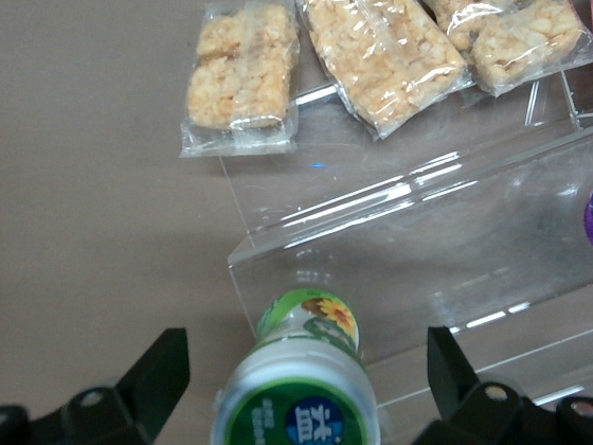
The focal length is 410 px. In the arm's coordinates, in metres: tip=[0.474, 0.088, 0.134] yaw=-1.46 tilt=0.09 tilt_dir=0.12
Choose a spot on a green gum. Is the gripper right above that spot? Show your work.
Green gum: at (295, 388)
Spot straight below the gripper: (311, 331)
Offset right in the picture ≈ -0.003 m
Offset up in the picture ≈ -0.007 m
Picture right, in the arm's axes = (cos(yaw), sin(yaw)) = (cos(-1.46), sin(-1.46)) = (0.111, -0.994)
Picture up, in the arm's axes = (-sin(yaw), cos(yaw)) = (0.994, 0.111)
Move = offset right × picture right + offset up × picture up = -0.003 × (0.111, -0.994) + (-0.007) × (0.994, 0.111) = (-0.007, 0.002) m
Target = tip + move = (0.474, 0.088) + (-0.007, 0.002) = (0.467, 0.090) m
Distance to move = √((-0.007)² + 0.002²) = 0.007 m
Lined up (within 0.02 m)? 0.007 < 0.02, so yes
